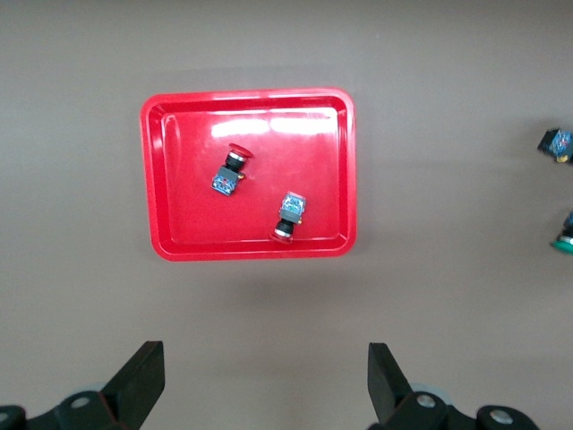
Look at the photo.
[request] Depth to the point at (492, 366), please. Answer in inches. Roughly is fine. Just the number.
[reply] 24
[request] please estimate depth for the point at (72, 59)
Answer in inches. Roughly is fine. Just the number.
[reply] 22
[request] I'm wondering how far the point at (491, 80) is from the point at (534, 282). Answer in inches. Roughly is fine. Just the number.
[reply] 14
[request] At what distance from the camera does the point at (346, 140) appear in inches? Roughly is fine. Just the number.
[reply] 21
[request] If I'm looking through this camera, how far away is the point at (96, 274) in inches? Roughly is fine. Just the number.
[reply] 24
